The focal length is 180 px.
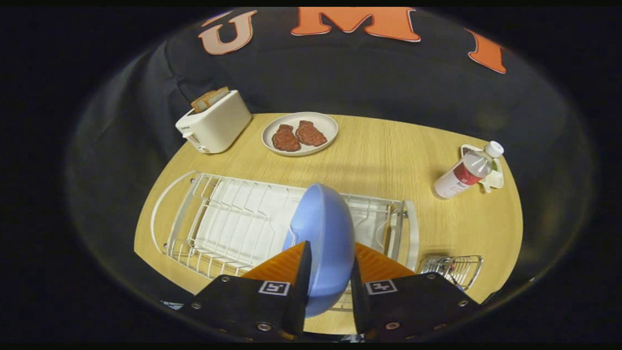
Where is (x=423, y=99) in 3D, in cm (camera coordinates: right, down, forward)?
(34.1, -27.6, 43.2)

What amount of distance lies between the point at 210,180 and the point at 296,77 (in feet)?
1.440

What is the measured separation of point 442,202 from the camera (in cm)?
30.5

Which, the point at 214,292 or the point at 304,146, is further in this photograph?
the point at 304,146

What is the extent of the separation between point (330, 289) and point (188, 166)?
0.566 m

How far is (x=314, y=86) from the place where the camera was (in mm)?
523

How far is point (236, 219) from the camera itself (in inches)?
13.58

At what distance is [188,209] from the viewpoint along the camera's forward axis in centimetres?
37.6

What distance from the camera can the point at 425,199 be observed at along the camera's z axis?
1.037 ft

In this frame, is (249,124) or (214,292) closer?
(214,292)

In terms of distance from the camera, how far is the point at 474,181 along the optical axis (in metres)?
0.212

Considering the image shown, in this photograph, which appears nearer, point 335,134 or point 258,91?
point 335,134

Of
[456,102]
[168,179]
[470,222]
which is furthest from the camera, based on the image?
[168,179]

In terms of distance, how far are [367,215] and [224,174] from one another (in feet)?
1.176

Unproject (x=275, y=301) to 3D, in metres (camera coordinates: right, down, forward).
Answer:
(-0.018, 0.064, 0.060)

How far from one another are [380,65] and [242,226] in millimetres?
580

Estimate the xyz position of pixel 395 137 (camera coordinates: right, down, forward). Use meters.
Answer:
(0.211, -0.110, 0.411)

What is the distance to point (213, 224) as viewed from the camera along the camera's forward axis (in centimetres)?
34.5

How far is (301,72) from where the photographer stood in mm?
481

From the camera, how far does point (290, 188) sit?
0.348 m

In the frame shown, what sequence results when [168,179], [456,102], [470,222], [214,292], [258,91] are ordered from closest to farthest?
[214,292]
[470,222]
[456,102]
[168,179]
[258,91]

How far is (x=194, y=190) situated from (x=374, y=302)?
1.325 ft

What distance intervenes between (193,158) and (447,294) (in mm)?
635
